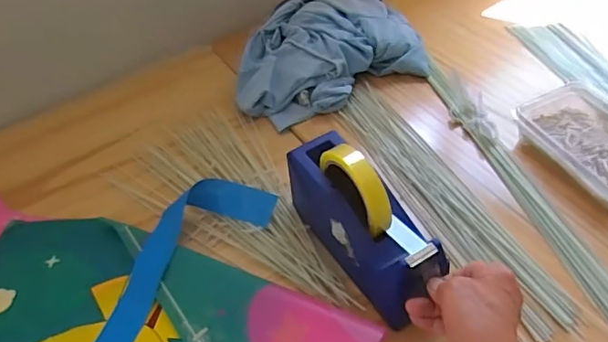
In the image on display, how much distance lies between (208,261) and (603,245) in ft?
1.395

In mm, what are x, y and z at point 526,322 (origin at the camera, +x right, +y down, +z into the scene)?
(215, 146, 495)

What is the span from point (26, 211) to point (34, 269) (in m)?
0.118

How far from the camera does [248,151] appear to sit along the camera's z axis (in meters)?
0.707

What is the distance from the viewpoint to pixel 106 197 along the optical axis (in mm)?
689

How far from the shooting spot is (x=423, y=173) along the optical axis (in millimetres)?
640

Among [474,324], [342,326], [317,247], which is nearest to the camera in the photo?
[474,324]

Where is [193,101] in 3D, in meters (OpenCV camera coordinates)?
(-0.161, -0.101, 0.779)

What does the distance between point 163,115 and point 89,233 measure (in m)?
0.211

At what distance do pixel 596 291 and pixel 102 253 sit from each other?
53.0 centimetres

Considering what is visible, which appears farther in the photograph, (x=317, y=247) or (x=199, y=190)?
(x=199, y=190)

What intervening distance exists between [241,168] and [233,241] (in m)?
0.109

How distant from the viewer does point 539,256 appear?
541 mm

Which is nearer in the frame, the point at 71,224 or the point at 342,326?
the point at 342,326

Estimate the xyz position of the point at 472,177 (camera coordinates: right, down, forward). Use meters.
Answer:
(0.205, 0.008, 0.627)

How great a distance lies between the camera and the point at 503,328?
37.2 cm

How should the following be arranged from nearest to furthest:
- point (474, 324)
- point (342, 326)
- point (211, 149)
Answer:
point (474, 324) < point (342, 326) < point (211, 149)

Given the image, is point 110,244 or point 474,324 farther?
point 110,244

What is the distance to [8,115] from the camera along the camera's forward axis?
2.876ft

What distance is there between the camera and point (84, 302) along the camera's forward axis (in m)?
0.572

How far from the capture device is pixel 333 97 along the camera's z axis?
73.7 centimetres

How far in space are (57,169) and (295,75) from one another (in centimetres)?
35.3

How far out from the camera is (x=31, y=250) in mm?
630
